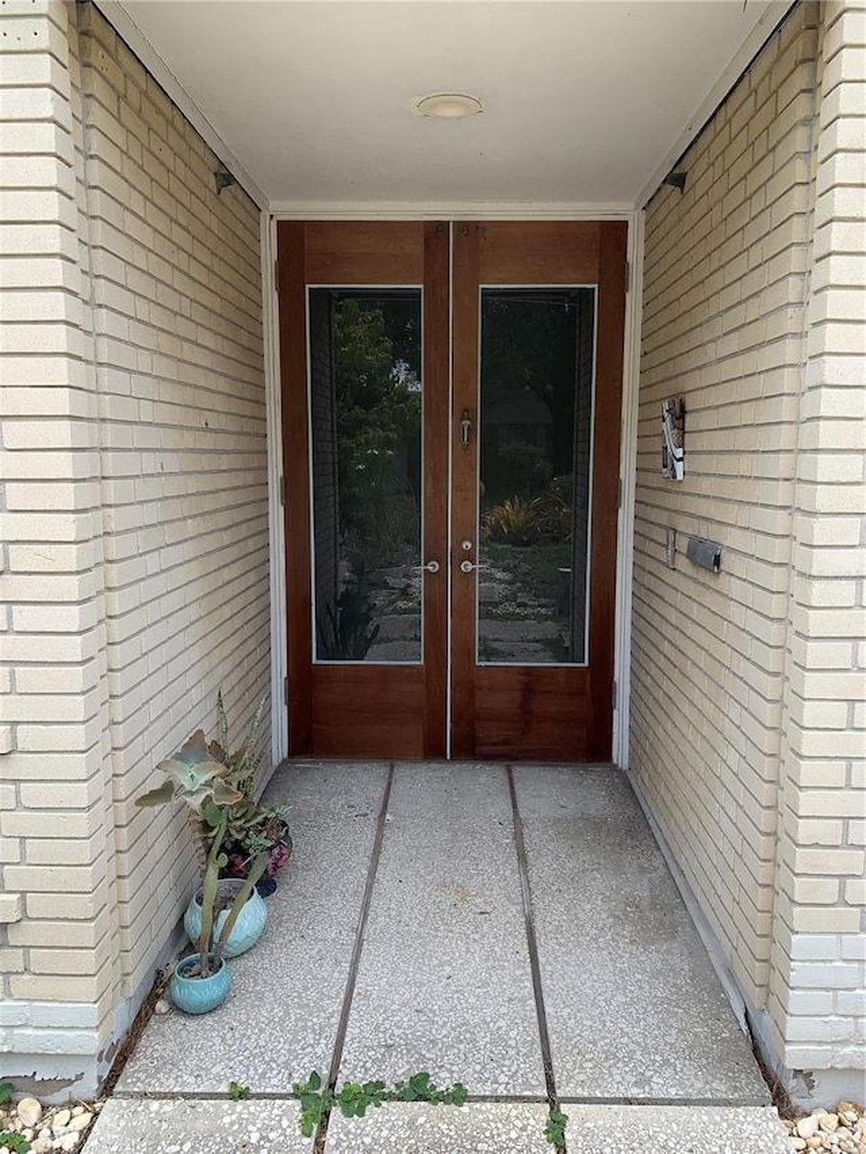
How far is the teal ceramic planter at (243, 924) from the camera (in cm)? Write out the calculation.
Endpoints: (183, 919), (267, 919)
True size ~ 24.5 cm
Size in the image = 267 - 183 = 84 px
Focal length ~ 800 px
Distance from the camera = focal length * true size / size in the image = 800 * 24.5 / 84 = 233.3 cm
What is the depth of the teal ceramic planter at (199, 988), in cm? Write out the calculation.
Endpoints: (197, 952), (197, 1016)
True size ~ 16.6 cm
Size in the image = 1016 - 952 = 64 px
Distance from the camera = focal length * true size / size in the image = 800 * 16.6 / 64 = 207.5 cm
